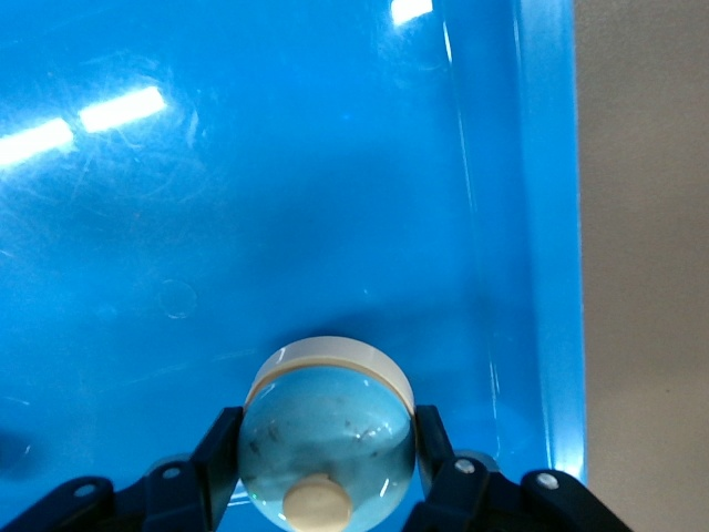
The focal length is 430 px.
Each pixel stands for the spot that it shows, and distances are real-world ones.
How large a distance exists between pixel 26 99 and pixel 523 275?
0.554 feet

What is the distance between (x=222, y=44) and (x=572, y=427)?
0.169 metres

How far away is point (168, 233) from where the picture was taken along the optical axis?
0.154 m

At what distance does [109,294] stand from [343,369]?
99 mm

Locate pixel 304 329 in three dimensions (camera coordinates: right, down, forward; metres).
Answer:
(-0.021, 0.024, 0.168)

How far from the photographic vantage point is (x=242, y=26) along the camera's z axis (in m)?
0.128

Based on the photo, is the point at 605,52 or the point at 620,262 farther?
the point at 620,262

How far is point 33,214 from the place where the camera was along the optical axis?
15.3 cm

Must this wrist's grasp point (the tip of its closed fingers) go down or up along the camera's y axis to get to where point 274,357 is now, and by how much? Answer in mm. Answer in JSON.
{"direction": "up", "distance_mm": 29}

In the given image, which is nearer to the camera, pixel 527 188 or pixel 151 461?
pixel 527 188

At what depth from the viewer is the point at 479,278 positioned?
155 millimetres

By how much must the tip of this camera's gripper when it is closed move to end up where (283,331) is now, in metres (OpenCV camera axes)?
(-0.018, -0.035, 0.004)

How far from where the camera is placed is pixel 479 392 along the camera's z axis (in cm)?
17.4

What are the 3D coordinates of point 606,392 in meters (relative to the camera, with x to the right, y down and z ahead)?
(0.104, 0.052, 0.177)

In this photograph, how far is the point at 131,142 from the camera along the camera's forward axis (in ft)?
0.467

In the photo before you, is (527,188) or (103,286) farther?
(103,286)

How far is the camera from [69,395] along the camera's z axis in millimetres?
183

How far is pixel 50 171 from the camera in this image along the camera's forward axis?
14.7 centimetres

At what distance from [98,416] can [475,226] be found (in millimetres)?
178

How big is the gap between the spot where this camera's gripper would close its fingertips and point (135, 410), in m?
0.088

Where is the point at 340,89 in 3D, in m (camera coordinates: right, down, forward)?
(-0.005, -0.056, 0.133)

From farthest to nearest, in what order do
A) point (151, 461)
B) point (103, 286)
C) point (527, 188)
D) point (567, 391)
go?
point (151, 461), point (103, 286), point (567, 391), point (527, 188)

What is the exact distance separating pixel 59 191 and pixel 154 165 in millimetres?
37

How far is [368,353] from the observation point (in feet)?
0.468

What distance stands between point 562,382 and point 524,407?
2.2 cm

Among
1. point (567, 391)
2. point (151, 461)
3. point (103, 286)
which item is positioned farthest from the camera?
point (151, 461)

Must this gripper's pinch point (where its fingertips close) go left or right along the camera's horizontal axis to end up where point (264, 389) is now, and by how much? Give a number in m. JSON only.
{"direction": "left", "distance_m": 0.018}
